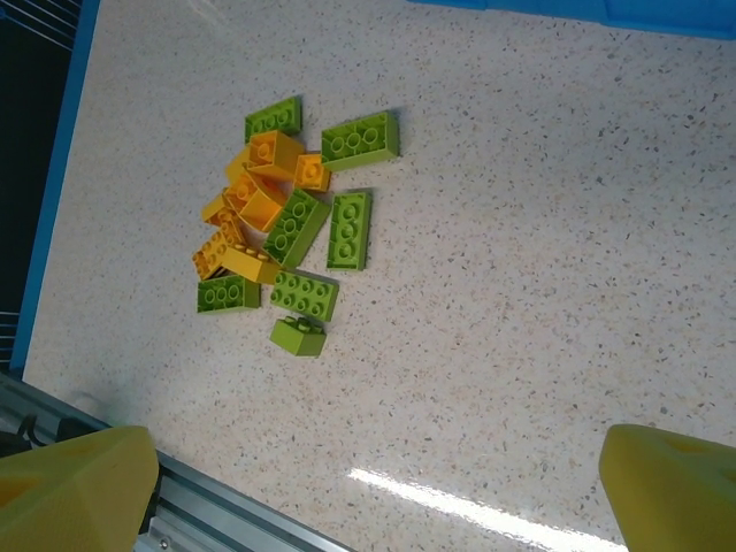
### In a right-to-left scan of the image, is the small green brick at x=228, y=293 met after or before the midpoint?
after

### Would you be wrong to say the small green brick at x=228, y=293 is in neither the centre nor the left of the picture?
yes

